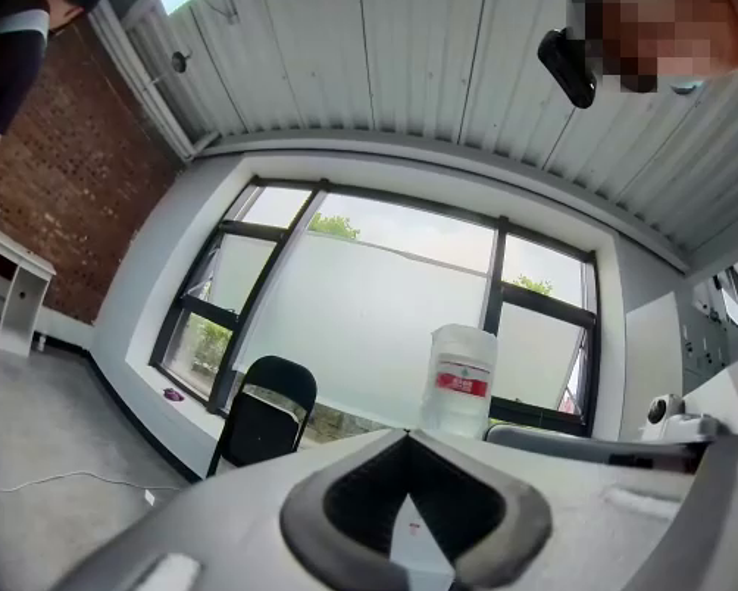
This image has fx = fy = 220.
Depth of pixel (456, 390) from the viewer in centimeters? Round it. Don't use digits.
Sixty-five centimetres
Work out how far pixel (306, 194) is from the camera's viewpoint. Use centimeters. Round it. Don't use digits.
Two hundred fourteen centimetres
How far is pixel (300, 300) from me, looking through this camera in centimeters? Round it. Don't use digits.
One hundred sixty-two centimetres
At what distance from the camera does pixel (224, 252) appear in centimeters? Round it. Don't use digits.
Two hundred two centimetres
